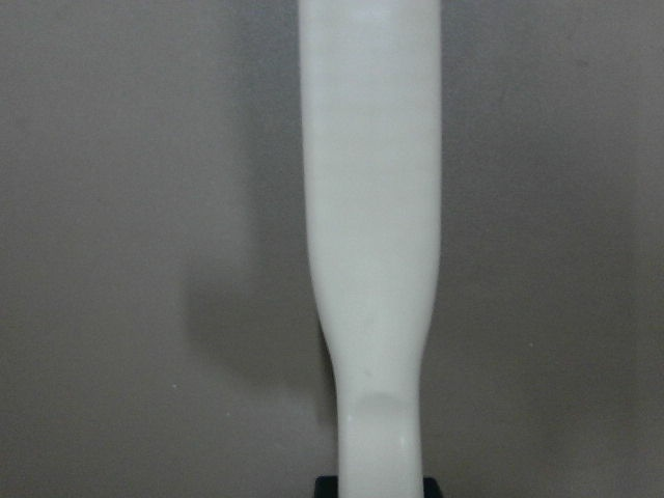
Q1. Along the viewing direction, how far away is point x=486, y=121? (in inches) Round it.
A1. 7 inches

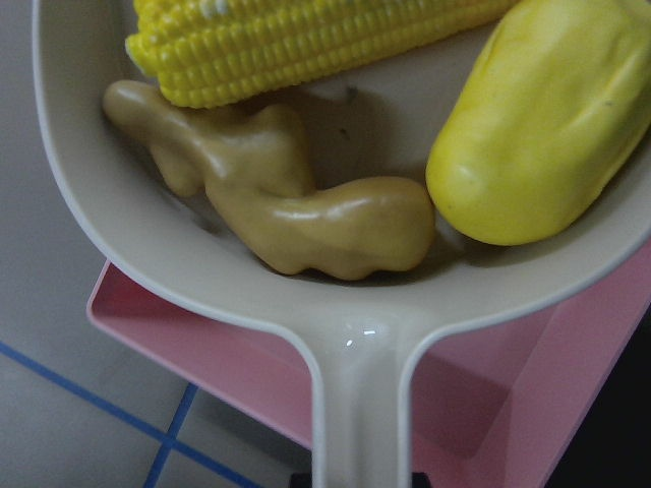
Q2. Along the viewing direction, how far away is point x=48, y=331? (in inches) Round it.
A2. 18 inches

